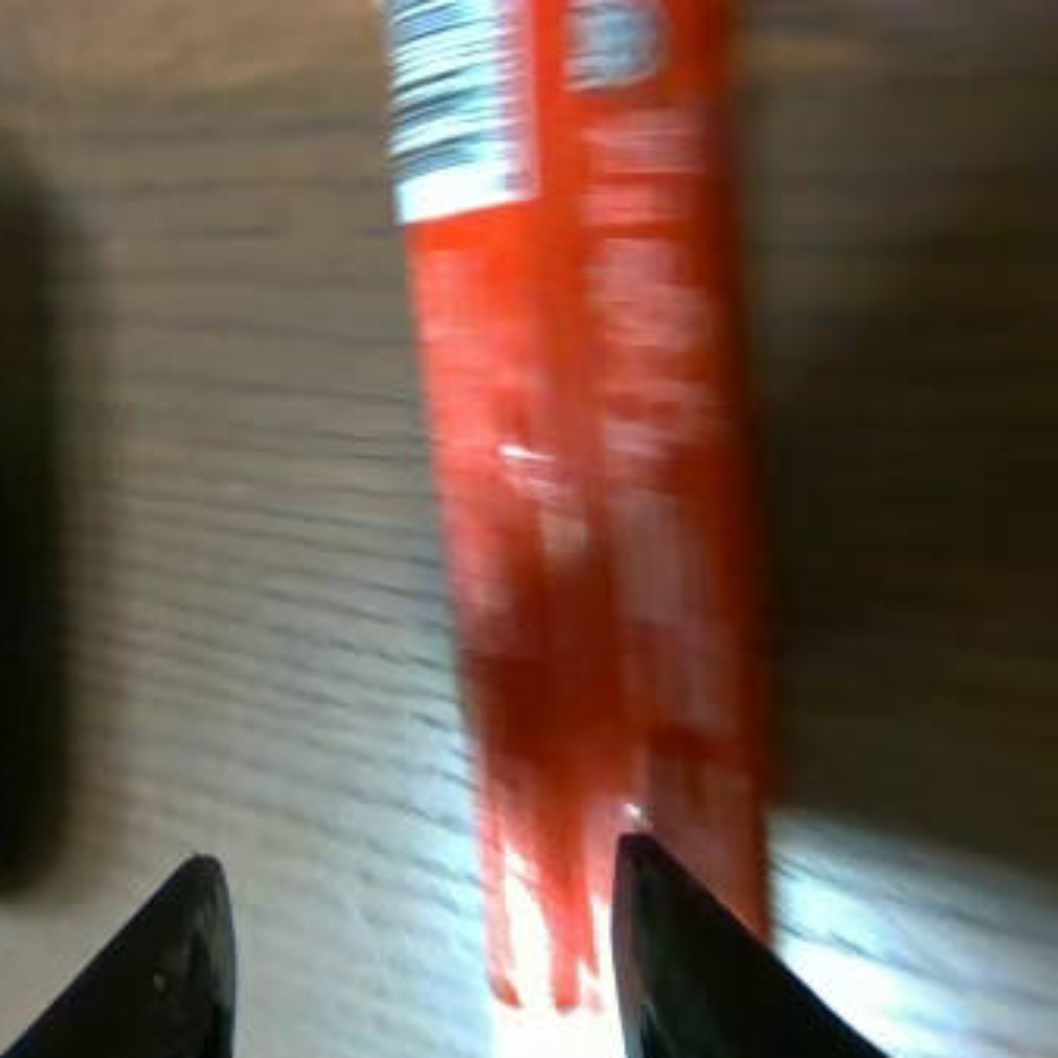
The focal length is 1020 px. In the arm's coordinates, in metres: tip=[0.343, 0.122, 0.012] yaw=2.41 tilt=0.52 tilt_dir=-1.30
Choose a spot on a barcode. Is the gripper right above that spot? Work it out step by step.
Barcode: pixel (456, 167)
Where the gripper would land: (471, 853)
Error right in the picture ≈ 0.000 m
Error up in the picture ≈ 0.070 m
Picture right, in the arm's axes = (cos(yaw), sin(yaw)) = (cos(2.41), sin(2.41)) = (-0.744, 0.668)
Picture up, in the arm's axes = (-sin(yaw), cos(yaw)) = (-0.668, -0.744)
Move = error right × picture right + error up × picture up = 0.000 × (-0.744, 0.668) + 0.070 × (-0.668, -0.744) = (-0.047, -0.052) m
New position = tip + move = (0.343, 0.122) + (-0.047, -0.052) = (0.296, 0.070) m
Length of the move = √((-0.047)² + (-0.052)²) = 0.070 m
Lined up (within 0.02 m)? 0.070 ≥ 0.02, so no
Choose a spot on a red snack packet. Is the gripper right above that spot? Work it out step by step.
Red snack packet: pixel (563, 174)
Where the gripper would land: (471, 853)
Error right in the picture ≈ 0.010 m
Error up in the picture ≈ 0.070 m
Picture right, in the arm's axes = (cos(yaw), sin(yaw)) = (cos(2.41), sin(2.41)) = (-0.744, 0.668)
Picture up, in the arm's axes = (-sin(yaw), cos(yaw)) = (-0.668, -0.744)
Move = error right × picture right + error up × picture up = 0.010 × (-0.744, 0.668) + 0.070 × (-0.668, -0.744) = (-0.054, -0.045) m
New position = tip + move = (0.343, 0.122) + (-0.054, -0.045) = (0.289, 0.077) m
Length of the move = √((-0.054)² + (-0.045)²) = 0.070 m
Lined up (within 0.02 m)? 0.070 ≥ 0.02, so no
